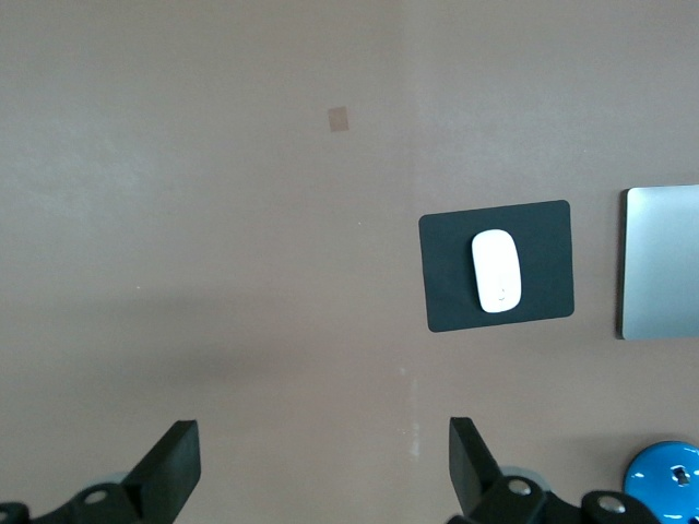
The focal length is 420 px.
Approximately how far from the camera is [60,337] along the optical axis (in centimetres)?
57.5

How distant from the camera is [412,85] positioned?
21.18 inches

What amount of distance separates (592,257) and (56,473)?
81.7 centimetres

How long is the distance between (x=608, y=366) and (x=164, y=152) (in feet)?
2.220

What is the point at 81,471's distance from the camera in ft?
1.981

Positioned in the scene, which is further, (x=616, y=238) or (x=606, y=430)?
(x=606, y=430)

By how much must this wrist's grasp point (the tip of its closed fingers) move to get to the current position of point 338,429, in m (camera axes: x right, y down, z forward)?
(-0.011, 0.170, 0.439)

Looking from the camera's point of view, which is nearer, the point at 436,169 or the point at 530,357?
the point at 436,169

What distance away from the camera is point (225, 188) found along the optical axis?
0.552 metres

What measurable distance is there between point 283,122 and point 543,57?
34.2cm

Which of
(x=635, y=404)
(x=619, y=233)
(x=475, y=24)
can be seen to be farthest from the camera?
(x=635, y=404)

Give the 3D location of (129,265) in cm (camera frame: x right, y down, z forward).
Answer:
(-29.9, -0.1, 56.2)

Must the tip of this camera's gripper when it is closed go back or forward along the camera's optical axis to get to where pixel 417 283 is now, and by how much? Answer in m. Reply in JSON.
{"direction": "forward", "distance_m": 0.411}

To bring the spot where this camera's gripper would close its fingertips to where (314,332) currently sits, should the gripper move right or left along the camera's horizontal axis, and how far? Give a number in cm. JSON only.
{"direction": "left", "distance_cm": 4.3}

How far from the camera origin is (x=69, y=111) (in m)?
0.531

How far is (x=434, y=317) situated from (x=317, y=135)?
28.8 centimetres

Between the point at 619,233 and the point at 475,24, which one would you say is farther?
the point at 619,233

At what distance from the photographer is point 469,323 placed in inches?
23.05

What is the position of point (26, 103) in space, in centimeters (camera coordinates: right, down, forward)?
(-41.1, -20.6, 52.9)

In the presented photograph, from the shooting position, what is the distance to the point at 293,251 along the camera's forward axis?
0.565m

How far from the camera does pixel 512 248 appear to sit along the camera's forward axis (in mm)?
567

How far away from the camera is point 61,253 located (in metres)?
0.558

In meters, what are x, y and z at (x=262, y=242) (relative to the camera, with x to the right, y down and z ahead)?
(-0.120, -0.032, 0.563)

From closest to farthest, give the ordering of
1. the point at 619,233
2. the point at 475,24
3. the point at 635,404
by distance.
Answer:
the point at 475,24
the point at 619,233
the point at 635,404

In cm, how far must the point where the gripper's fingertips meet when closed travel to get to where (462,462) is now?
5.6

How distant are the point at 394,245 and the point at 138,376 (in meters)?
0.399

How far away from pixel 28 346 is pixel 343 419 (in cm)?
44.6
